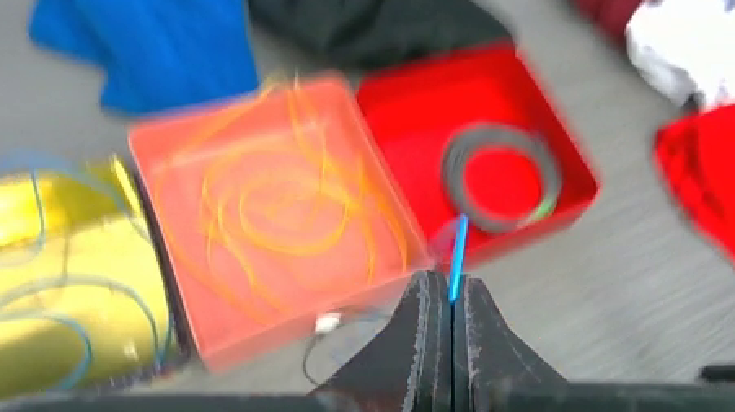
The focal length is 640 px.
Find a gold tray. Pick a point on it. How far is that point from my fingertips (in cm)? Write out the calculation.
Where the fingertips would meet: pixel (449, 289), depth ≈ 14.9 cm
Gold tray: pixel (15, 354), depth ≈ 46.2 cm
Ahead = object depth - fingertip depth = 46.2 - 14.9 = 31.3 cm
Right of the fingertips ≈ -32.4 cm
Down from the fingertips ≈ 8.7 cm
Total distance = √(ahead² + right² + down²) = √(31.3² + (-32.4)² + 8.7²) = 45.9 cm
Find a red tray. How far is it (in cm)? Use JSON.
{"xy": [418, 105], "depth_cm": 64.7}
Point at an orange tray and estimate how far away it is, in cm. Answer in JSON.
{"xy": [287, 223], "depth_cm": 56.1}
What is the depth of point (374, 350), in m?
0.095
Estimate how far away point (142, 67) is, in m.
0.549
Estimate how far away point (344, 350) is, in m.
0.526
